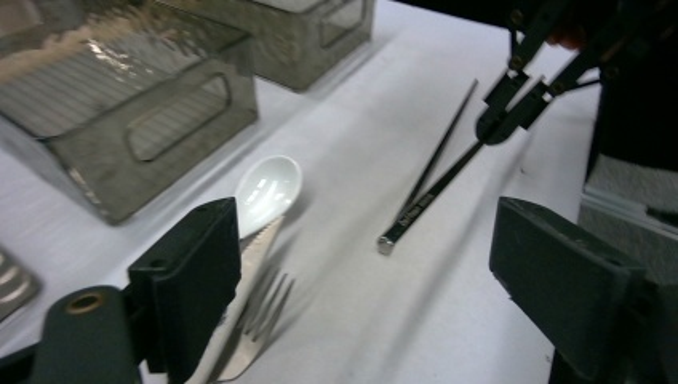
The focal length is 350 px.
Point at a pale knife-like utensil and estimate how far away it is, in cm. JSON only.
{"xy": [253, 256], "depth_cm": 20.2}
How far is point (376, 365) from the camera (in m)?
0.18
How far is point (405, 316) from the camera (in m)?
0.20
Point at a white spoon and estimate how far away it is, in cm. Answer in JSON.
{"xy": [269, 186], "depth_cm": 24.2}
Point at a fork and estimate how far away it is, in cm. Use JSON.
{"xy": [267, 300], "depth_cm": 20.2}
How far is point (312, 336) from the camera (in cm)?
19.0
